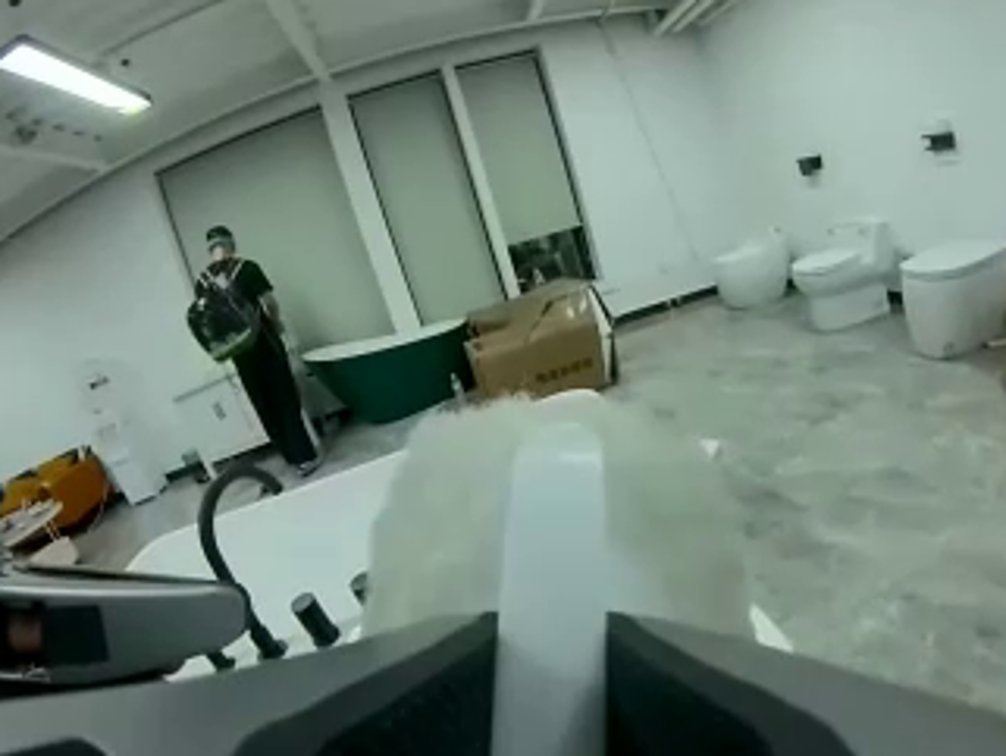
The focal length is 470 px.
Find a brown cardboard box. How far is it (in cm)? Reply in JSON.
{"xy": [537, 346], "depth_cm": 265.0}
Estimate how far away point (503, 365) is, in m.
2.63
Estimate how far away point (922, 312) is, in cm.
203.2
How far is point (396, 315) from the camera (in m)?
3.80
